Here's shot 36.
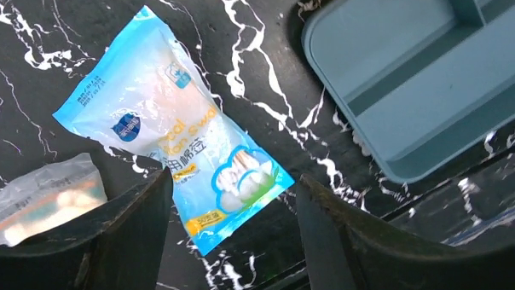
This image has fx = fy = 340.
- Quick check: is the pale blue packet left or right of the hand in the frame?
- Left
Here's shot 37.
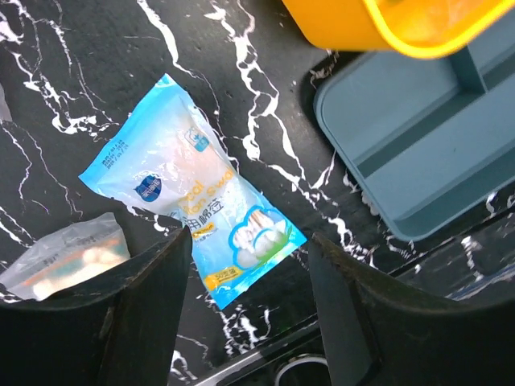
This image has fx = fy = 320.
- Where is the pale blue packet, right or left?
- Left
